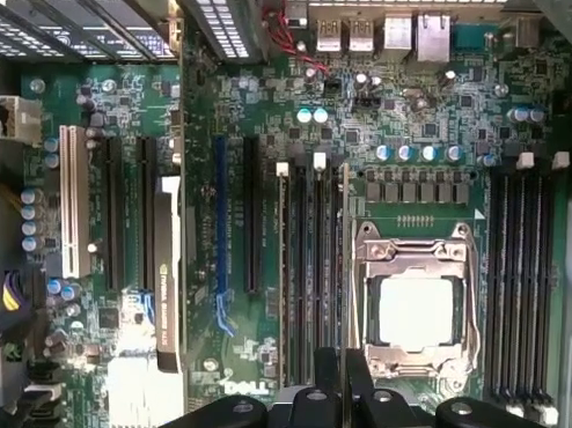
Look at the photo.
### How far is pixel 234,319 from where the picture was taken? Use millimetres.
274 mm

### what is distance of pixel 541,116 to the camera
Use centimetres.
25.4 cm

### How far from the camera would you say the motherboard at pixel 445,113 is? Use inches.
10.4 in

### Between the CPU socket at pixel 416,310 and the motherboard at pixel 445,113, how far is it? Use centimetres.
11.6 cm

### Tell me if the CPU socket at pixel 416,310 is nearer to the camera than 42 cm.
yep

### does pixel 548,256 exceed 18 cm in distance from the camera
yep

